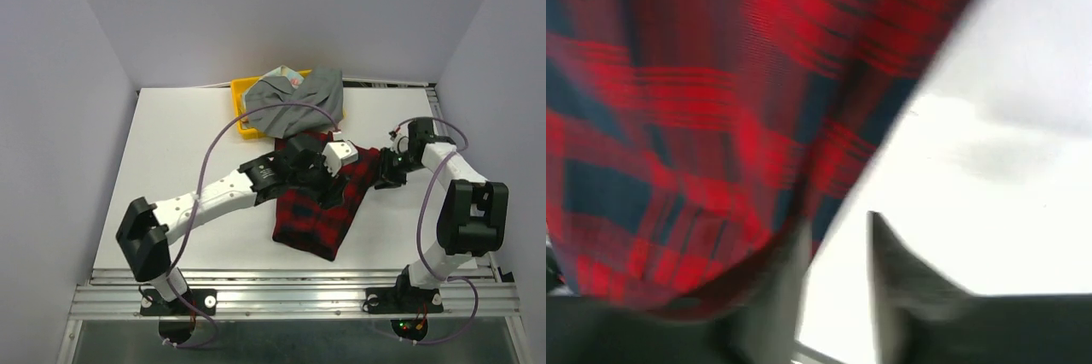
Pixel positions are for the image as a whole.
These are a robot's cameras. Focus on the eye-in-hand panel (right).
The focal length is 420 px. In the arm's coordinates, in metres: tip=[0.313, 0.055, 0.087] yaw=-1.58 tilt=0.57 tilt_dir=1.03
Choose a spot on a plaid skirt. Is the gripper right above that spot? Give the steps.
Plaid skirt: at (691, 80)
Where the gripper would land: (908, 140)
Offset right in the image: about -0.098 m
Offset up in the image: about 0.023 m
Image right, in the arm's axes = (cos(yaw), sin(yaw)) = (cos(-1.58), sin(-1.58)) = (-0.009, -1.000)
Image up, in the arm's axes = (-sin(yaw), cos(yaw)) = (1.000, -0.009)
Move = offset right * image right + offset up * image up = -0.098 * (-0.009, -1.000) + 0.023 * (1.000, -0.009) = (0.024, 0.098) m
Target = tip + move = (0.313, 0.055) + (0.024, 0.098) = (0.337, 0.153) m
Length of the move = sqrt(0.024^2 + 0.098^2) = 0.101 m
Lined up (within 0.02 m)? 0.101 >= 0.02, so no
